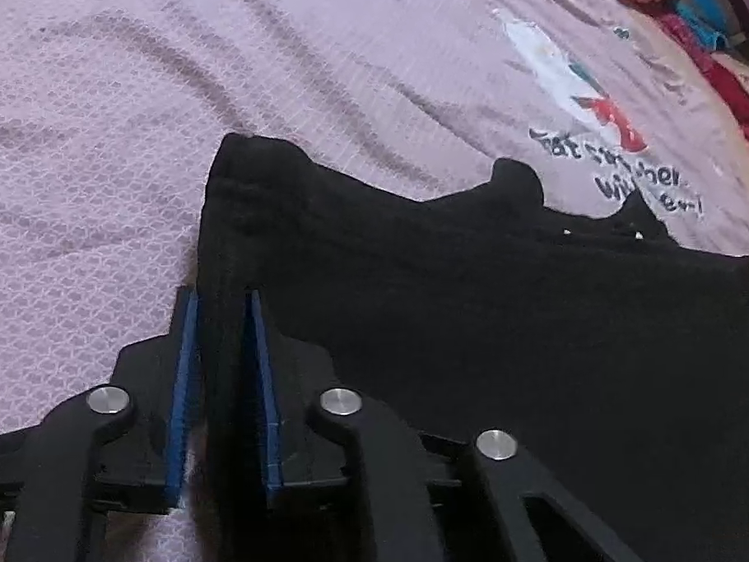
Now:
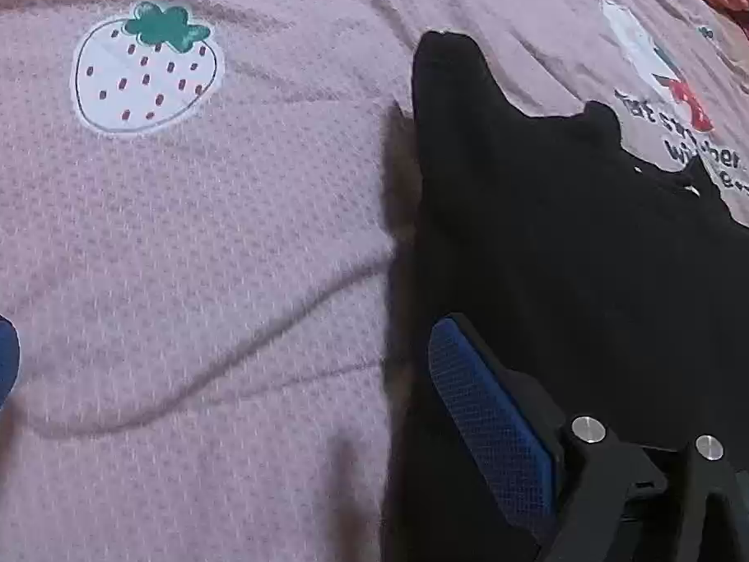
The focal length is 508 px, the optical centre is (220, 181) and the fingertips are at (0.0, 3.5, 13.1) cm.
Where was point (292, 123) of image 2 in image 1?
[55, 289]
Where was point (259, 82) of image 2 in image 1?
[16, 231]
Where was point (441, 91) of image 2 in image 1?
[239, 227]
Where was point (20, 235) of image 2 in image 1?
out of view
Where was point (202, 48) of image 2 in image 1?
out of view
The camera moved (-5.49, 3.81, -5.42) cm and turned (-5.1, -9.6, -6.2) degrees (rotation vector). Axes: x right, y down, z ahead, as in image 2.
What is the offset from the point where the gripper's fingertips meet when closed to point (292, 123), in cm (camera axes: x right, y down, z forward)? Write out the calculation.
Same point in image 1: (55, 289)
Lens distortion: small
With the camera's turn undone = (55, 289) rotated by (5.1, 9.6, 6.2) degrees = (139, 226)
Shift in x = 139 - 292 = -153 px
Pixels from centre = 139 - 220 = -81 px
Depth = (focal length * move right - pixels from centre * move ahead) / shift = (508 * (-5.49) - (-81) * (-5.42)) / (-153) = (-2788.92 - 439.02) / (-153) = -3227.94 / (-153) = 21.1 cm
Right of the camera = (x - centre x) * depth / focal length = (292 - 220) * 21.1 / 508 = 3.0 cm
Down from the camera = (y - centre y) * depth / focal length = (123 - 181) * 21.1 / 508 = -2.4 cm
From the fingertips = (right, down, depth) - fingertips = (3.0, -2.4, 21.1) - (0.0, 3.5, 13.1) = (3.0, -5.9, 8.0) cm
Between the fingers? no
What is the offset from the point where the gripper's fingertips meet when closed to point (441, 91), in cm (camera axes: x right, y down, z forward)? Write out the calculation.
Same point in image 1: (239, 227)
Lens distortion: too large to triangulate
Depth by eye ~ 18.9 cm
Right of the camera ~ 8.9 cm
Down from the camera ~ -3.6 cm
From the fingertips = (right, down, depth) - fingertips = (8.9, -3.6, 18.9) - (0.0, 3.5, 13.1) = (8.9, -7.1, 5.8) cm
Between the fingers? no
